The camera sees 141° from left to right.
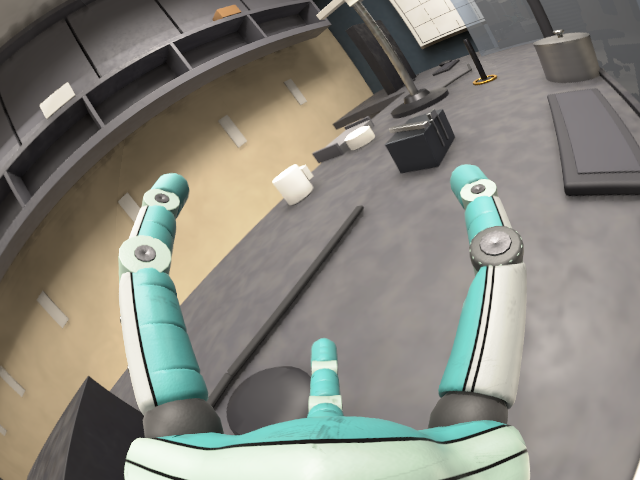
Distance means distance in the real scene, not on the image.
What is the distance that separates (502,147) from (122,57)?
79.76 inches

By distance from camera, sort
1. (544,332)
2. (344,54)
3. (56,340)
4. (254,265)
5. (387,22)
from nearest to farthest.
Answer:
(544,332)
(254,265)
(56,340)
(387,22)
(344,54)

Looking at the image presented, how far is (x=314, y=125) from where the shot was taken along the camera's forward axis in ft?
7.849

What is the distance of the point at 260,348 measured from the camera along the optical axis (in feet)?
1.083

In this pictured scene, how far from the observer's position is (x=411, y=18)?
5.756 ft

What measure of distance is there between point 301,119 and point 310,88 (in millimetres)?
408

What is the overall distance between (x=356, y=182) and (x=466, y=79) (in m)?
0.805

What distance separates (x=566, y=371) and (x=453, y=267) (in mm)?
158

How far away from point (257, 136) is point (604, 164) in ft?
7.311

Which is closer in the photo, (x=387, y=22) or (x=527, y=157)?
(x=527, y=157)

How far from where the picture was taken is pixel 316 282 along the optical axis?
37.9cm

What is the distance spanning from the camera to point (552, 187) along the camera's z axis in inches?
8.66

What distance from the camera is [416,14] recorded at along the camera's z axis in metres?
1.691

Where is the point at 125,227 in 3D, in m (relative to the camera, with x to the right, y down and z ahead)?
(-1.368, -0.088, 1.470)

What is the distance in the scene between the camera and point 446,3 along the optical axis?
1434 mm

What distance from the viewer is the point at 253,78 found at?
78.22 inches

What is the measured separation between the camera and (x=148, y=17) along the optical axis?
1.073 meters

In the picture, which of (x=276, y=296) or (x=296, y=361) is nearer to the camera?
(x=296, y=361)

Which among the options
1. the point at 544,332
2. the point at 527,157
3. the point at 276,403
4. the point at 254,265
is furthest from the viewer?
the point at 254,265

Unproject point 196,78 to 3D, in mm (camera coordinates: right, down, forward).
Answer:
(-797, -1042, 1319)

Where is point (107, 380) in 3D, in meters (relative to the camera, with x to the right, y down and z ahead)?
(-1.633, 1.079, 1.311)

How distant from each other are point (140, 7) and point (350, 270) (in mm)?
2301

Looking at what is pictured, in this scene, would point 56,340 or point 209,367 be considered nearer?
point 209,367
